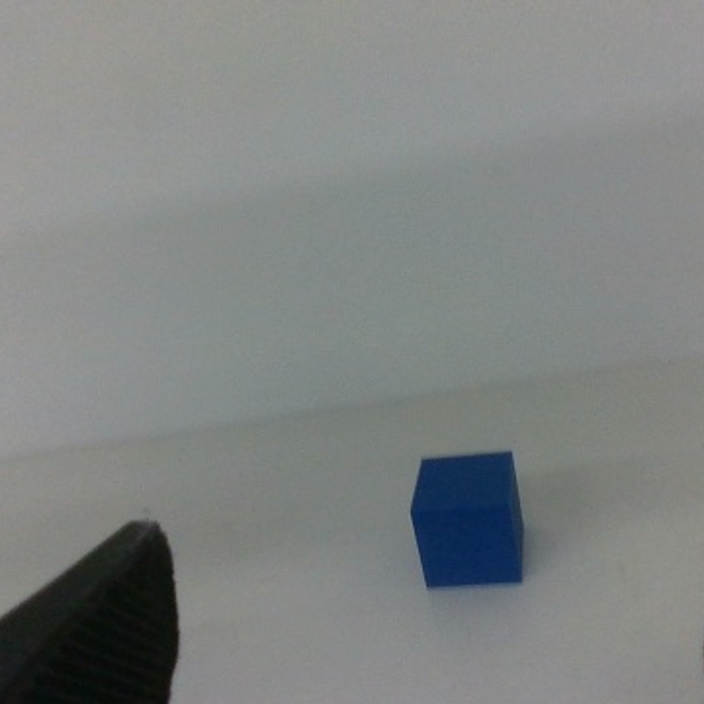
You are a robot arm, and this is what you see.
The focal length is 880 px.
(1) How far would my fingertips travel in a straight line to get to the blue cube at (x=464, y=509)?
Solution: 12.4 in
